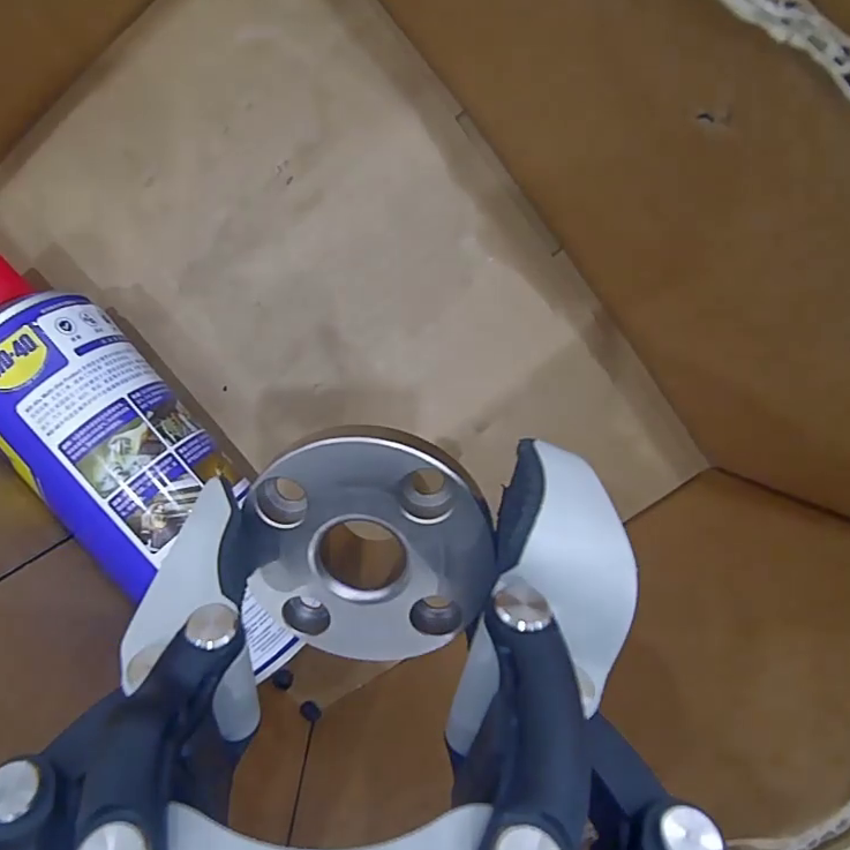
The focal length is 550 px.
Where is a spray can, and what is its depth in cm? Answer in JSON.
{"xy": [44, 369], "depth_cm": 18.4}
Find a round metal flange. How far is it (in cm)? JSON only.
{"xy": [388, 488], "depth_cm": 10.5}
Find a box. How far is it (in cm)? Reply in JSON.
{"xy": [453, 171], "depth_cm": 21.0}
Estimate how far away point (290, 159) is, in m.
0.215
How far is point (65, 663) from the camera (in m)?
0.178
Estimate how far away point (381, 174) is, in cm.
21.3
